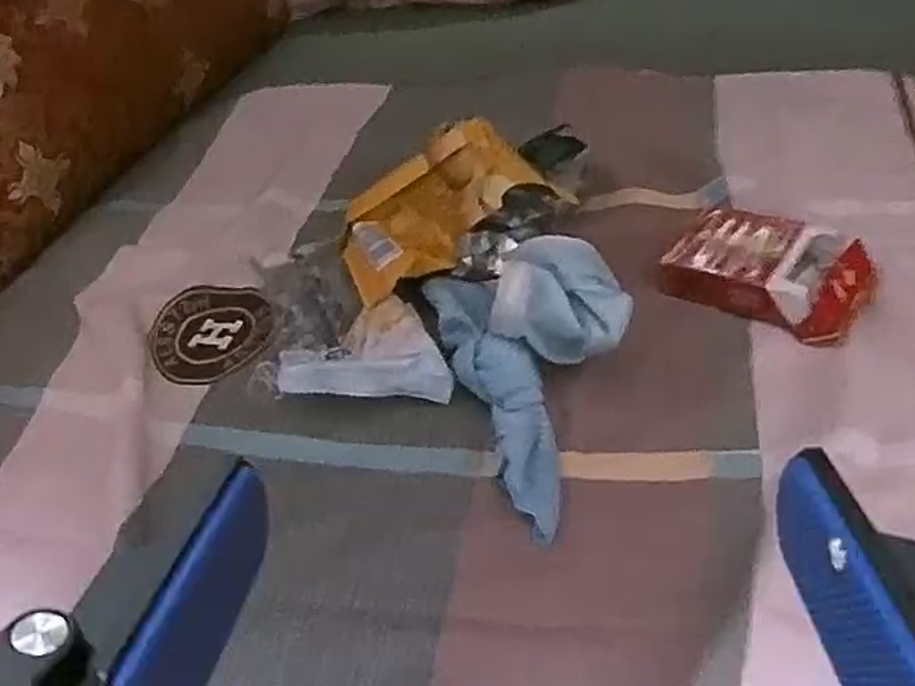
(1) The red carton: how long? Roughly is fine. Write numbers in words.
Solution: ten centimetres
